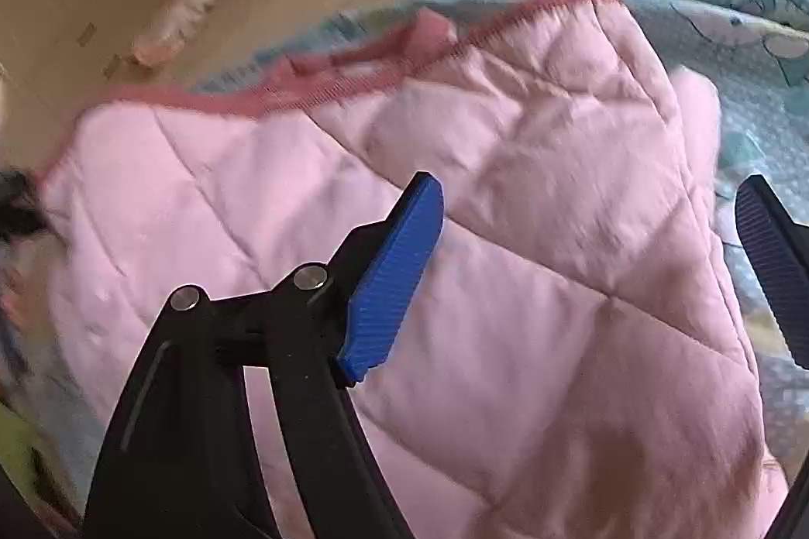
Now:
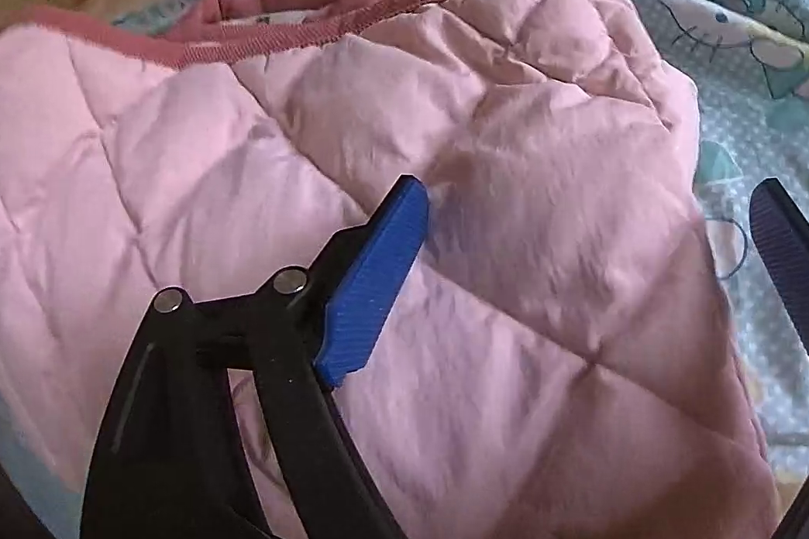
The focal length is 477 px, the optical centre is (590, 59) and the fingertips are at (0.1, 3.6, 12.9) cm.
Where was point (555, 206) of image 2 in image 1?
[576, 183]
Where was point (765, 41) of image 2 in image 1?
[776, 36]
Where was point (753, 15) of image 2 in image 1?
[766, 14]
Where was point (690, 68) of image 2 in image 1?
[714, 70]
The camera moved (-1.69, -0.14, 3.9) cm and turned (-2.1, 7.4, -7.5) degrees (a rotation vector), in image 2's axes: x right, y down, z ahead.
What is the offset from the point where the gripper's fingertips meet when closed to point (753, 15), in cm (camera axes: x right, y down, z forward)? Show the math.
Match in image 1: (766, 14)
Lens distortion: small
Without the rotation = (766, 14) rotated by (2.1, -7.4, 7.5) degrees = (705, 17)
Parallax in x = 705 - 753 = -48 px
Pixels from centre = 705 - 590 = 115 px
Depth = (focal length · move right - pixels from centre · move ahead) / parallax = (477 · (-1.69) - 115 · 3.9) / (-48) = (-806.13 - 448.5) / (-48) = -1254.63 / (-48) = 26.1 cm
Right of the camera ≈ 9.3 cm
Down from the camera ≈ -2.6 cm
From the fingertips = (right, down, depth) - fingertips = (9.3, -2.6, 26.1) - (0.1, 3.6, 12.9) = (9.2, -6.2, 13.2) cm
If I closed now, would that point be between the fingertips? no
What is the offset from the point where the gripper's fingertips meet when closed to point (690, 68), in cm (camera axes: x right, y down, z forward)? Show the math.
Match in image 1: (714, 70)
Lens distortion: small
Without the rotation = (714, 70) rotated by (2.1, -7.4, 7.5) degrees = (649, 64)
Parallax in x = 649 - 690 = -41 px
Pixels from centre = 649 - 590 = 59 px
Depth = (focal length · move right - pixels from centre · move ahead) / parallax = (477 · (-1.69) - 59 · 3.9) / (-41) = (-806.13 - 230.1) / (-41) = -1036.23 / (-41) = 25.3 cm
Right of the camera = (x - centre x) · depth / focal length = (690 - 590) · 25.3 / 477 = 5.3 cm
Down from the camera = (y - centre y) · depth / focal length = (68 - 59) · 25.3 / 477 = 0.5 cm
From the fingertips = (right, down, depth) - fingertips = (5.3, 0.5, 25.3) - (0.1, 3.6, 12.9) = (5.2, -3.1, 12.4) cm
If I closed now, would that point be between the fingertips? no
